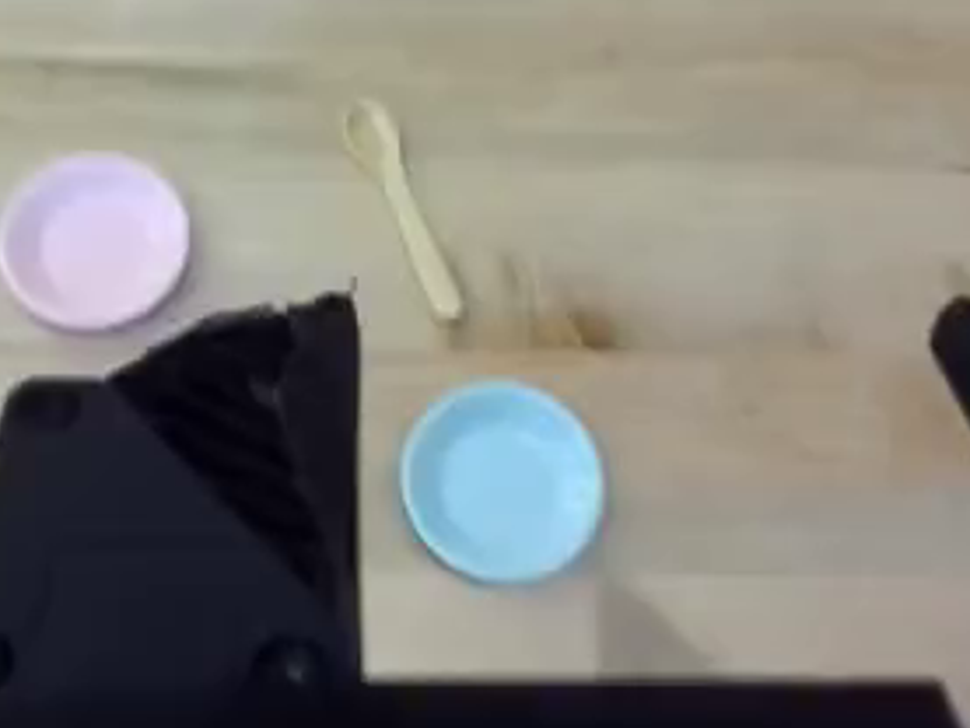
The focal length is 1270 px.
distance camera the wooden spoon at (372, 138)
572 millimetres
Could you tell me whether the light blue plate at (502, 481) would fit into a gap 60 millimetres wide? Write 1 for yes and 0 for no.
0
